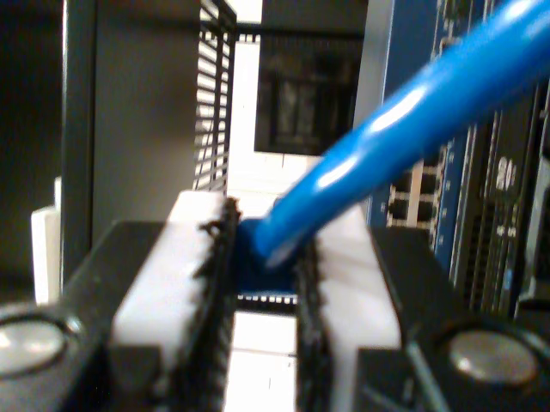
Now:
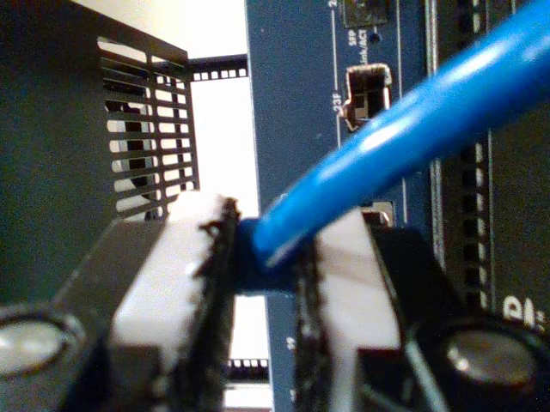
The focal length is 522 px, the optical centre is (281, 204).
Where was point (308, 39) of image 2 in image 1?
[423, 23]
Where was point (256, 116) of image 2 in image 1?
[390, 59]
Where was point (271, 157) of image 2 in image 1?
[394, 81]
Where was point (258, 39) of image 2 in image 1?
[398, 19]
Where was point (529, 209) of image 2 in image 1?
[520, 118]
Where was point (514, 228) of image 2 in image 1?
[512, 127]
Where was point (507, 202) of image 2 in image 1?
[510, 114]
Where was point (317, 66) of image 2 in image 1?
[426, 38]
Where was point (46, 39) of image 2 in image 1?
out of view
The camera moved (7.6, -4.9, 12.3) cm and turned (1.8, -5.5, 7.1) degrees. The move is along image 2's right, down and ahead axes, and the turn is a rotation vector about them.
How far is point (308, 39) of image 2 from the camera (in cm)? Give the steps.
In image 1: (423, 23)
Lens distortion: small
With the camera's turn undone = (423, 23) rotated by (-1.8, 5.5, -7.1) degrees = (453, 17)
Parallax in x = 453 − 308 = 145 px
Pixels from centre = 453 − 281 = 172 px
Depth = (focal length × move right − pixels from centre × move ahead) ÷ parallax = (522 × 7.6 − 172 × 12.3) ÷ 145 = (3967.2 − 2115.6) ÷ 145 = 1851.6 ÷ 145 = 12.8 cm
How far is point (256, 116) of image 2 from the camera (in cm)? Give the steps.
In image 1: (390, 59)
Lens distortion: small
With the camera's turn undone = (390, 59) rotated by (-1.8, 5.5, -7.1) degrees = (424, 58)
Parallax in x = 424 − 256 = 168 px
Pixels from centre = 424 − 281 = 143 px
Depth = (focal length × move right − pixels from centre × move ahead) ÷ parallax = (522 × 7.6 − 143 × 12.3) ÷ 168 = (3967.2 − 1758.9) ÷ 168 = 2208.3 ÷ 168 = 13.1 cm
